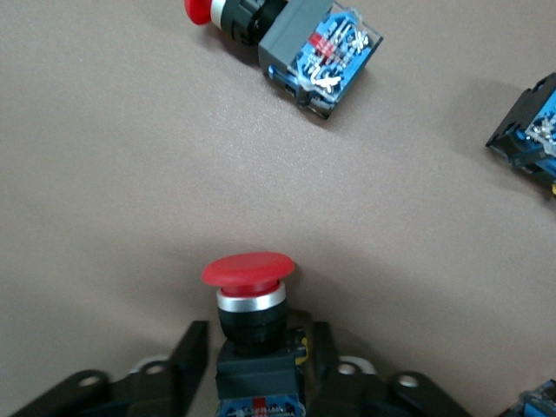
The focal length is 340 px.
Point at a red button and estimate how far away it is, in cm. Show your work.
Pixel: (246, 274)
Edges: (202, 274), (287, 274)
Span in pixels = 287 - 202 = 85 px
Actual span ≈ 3.5 cm
Distance = focal length · actual span / span in pixels = 340 · 3.5 / 85 = 14.0 cm
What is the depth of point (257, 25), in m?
0.133
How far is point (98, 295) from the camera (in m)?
0.163
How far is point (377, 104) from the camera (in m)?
0.157
